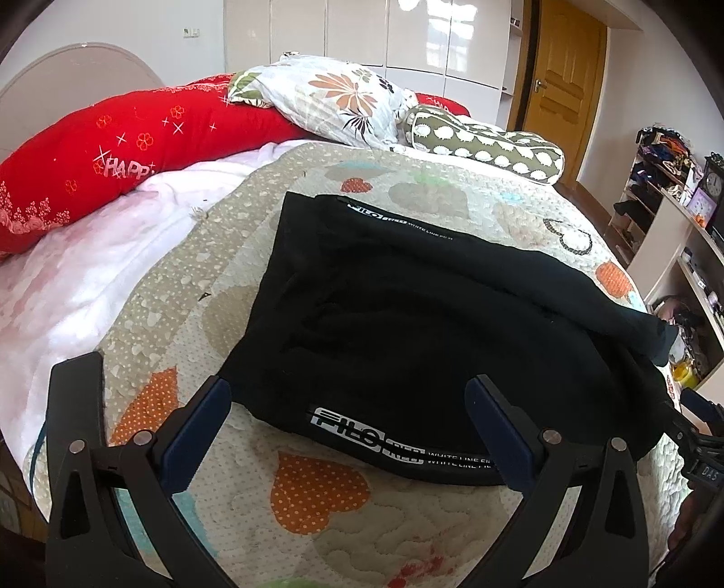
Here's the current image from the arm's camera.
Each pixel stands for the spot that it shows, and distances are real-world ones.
How far is the point at (x=172, y=275) from the point at (x=326, y=160)? Roughly is fine. Don't use digits. Answer: Three hundred sixty-five millimetres
Give the depth of the point at (x=406, y=446) relative to the camera. Roughly is fine. Don't use digits. Answer: One hundred fifty-four millimetres
Between the point at (x=192, y=170) and the point at (x=140, y=214), what's the distance? Roughly is fine. Don't use digits. Answer: One hundred fifty millimetres
ok so the point at (x=172, y=275) and the point at (x=326, y=160), which one is further away from the camera in this shot Answer: The point at (x=326, y=160)
Distance of the point at (x=192, y=170) from the lens? Roughly is fine. Don't use digits. Answer: Four hundred seventy-seven millimetres
Q: distance between the point at (x=295, y=180) and the point at (x=153, y=414)? Roughly is fine. Don't use digits. Answer: Three hundred eighty-four millimetres
